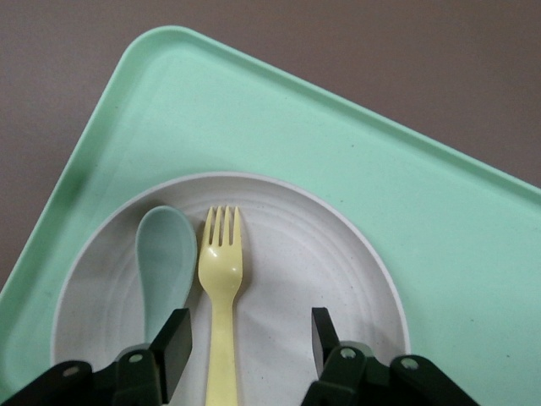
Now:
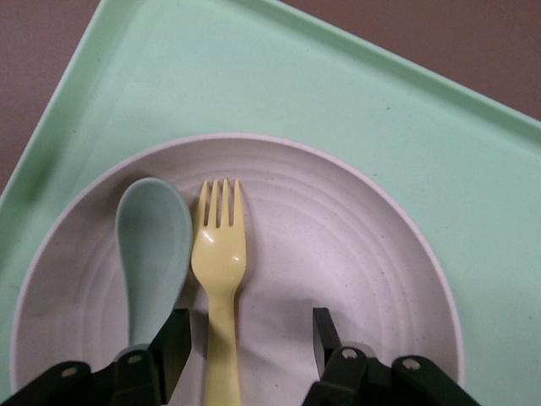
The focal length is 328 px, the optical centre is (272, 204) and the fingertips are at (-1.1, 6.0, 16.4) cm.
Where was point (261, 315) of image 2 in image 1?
[254, 318]
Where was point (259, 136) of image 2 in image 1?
[249, 174]
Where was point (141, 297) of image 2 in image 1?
[155, 300]
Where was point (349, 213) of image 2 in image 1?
[325, 237]
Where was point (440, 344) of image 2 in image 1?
[394, 346]
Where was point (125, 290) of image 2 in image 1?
[142, 294]
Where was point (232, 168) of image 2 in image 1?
[230, 198]
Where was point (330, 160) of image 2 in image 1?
[309, 197]
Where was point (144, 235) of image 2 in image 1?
[158, 251]
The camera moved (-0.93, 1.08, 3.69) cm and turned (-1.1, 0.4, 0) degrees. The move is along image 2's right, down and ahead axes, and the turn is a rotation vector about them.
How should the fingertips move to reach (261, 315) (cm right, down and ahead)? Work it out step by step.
Same point in image 1: (254, 318)
Lens distortion: small
Corrected for the turn = (254, 318) rotated by (1.1, -0.4, 0) degrees = (252, 311)
Disparity in x = 252 − 261 = -9 px, too small to triangulate
Estimated depth ≈ 16.5 cm
Right of the camera = (x − centre x) × depth / focal length = (261 − 272) × 16.5 / 328 = -0.6 cm
Down from the camera = (y − centre y) × depth / focal length = (315 − 204) × 16.5 / 328 = 5.6 cm
From the fingertips = (right, down, depth) − fingertips = (-0.6, 5.6, 16.5) − (-1.1, 6.0, 16.4) = (0.5, -0.4, 0.1) cm
Would the fingertips close on that exact spot? yes
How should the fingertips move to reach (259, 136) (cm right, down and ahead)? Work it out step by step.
Same point in image 1: (249, 174)
Lens distortion: small
Corrected for the turn = (249, 174) rotated by (1.1, -0.4, 0) degrees = (247, 168)
Disparity in y = 168 − 136 = 32 px
Pixels from centre = 168 − 204 = -36 px
Depth = (focal length × move down − pixels from centre × move ahead) / disparity = (328 × 1.08 − (-36) × 3.69) / 32 = (354.24 − (-132.84)) / 32 = 487.08 / 32 = 15.2 cm
Right of the camera = (x − centre x) × depth / focal length = (259 − 272) × 15.2 / 328 = -0.6 cm
Down from the camera = (y − centre y) × depth / focal length = (136 − 204) × 15.2 / 328 = -3.2 cm
From the fingertips = (right, down, depth) − fingertips = (-0.6, -3.2, 15.2) − (-1.1, 6.0, 16.4) = (0.5, -9.2, -1.2) cm
Would the fingertips close on that exact spot? no
